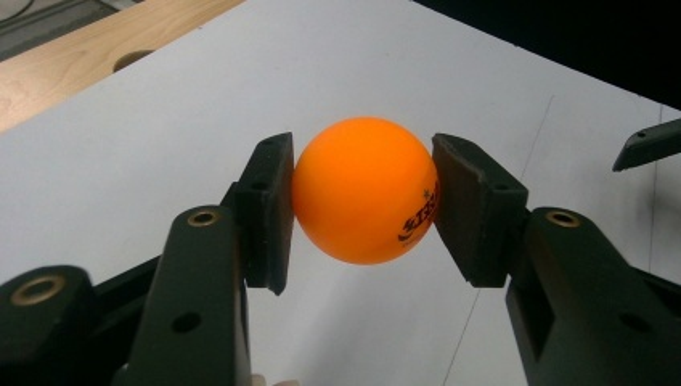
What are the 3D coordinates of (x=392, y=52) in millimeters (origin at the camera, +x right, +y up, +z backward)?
(50, 134, -332)

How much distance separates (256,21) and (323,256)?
0.816ft

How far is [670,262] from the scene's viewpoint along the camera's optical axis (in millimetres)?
231

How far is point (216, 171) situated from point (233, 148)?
2.2cm

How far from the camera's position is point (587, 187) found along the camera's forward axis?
0.262m

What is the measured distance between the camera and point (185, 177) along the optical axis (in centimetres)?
21.9

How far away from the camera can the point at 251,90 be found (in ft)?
0.898

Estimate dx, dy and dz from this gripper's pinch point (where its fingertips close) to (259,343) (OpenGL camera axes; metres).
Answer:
(-0.044, -0.078, -0.062)

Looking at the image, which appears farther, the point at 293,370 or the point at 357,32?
the point at 357,32

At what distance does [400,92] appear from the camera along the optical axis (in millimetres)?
298

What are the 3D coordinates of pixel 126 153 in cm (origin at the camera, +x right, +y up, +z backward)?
(-13.8, 2.6, -22.3)

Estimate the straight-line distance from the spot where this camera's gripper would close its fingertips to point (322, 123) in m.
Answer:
0.165

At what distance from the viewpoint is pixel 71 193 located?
0.661ft

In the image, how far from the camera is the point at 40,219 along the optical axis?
190 millimetres

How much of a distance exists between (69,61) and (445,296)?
353 mm

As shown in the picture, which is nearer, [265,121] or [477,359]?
[477,359]

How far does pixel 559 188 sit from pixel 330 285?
189 millimetres

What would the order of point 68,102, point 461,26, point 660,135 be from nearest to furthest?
point 660,135
point 68,102
point 461,26

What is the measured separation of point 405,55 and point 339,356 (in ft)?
0.894

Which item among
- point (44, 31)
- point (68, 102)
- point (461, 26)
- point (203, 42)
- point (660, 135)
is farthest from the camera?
point (44, 31)

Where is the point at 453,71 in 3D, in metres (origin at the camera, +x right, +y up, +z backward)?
(0.107, 0.114, -0.327)

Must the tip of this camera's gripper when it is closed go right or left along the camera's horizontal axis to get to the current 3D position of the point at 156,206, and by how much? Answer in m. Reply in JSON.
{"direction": "left", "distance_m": 0.113}

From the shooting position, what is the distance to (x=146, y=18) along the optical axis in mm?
348

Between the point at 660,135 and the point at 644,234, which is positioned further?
the point at 644,234

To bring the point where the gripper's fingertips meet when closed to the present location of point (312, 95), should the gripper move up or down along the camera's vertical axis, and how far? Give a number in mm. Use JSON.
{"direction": "up", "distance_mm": 74}

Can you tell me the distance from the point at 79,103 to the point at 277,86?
0.457 ft

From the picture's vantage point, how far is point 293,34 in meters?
0.328
